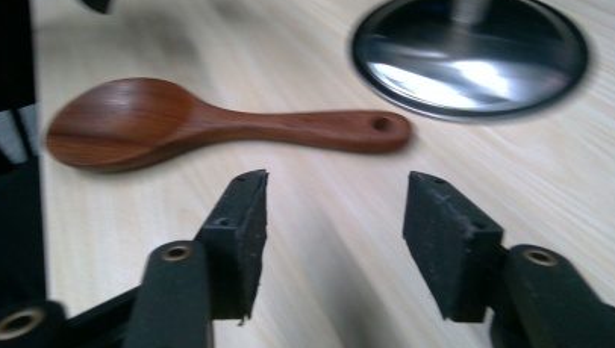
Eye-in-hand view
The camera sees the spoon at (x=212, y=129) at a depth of 0.183 m.
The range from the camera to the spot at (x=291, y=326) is 0.128 m.
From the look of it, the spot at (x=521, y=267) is 0.064 m from the camera.
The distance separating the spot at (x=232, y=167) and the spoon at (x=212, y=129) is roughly 0.025 m.
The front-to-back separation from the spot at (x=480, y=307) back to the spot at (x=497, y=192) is 0.079 m.
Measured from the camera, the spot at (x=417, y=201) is 0.094 m away.
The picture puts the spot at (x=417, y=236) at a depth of 0.094 m.
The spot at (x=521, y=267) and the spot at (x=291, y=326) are 0.090 m apart.
